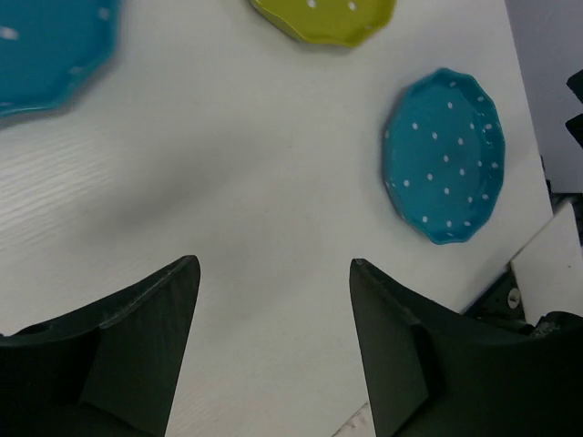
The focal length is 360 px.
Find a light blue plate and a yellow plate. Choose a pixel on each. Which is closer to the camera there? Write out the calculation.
Light blue plate: pixel (444, 138), depth ~ 42.2 cm
Yellow plate: pixel (321, 22), depth ~ 32.8 cm
Comparison: 32.8 < 42.2
Closer: yellow plate
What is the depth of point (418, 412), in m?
0.07
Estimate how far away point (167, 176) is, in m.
0.28
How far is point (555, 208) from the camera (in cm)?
57.2
